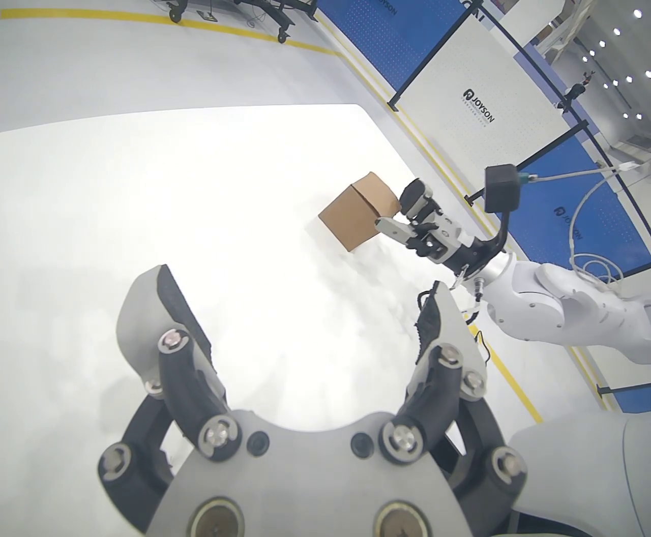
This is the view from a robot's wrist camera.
What's the camera's distance to the brown corrugated-cardboard carton?
37.1 cm
What does the brown corrugated-cardboard carton measure across?
7.0 cm
how long the brown corrugated-cardboard carton is?
11.4 cm
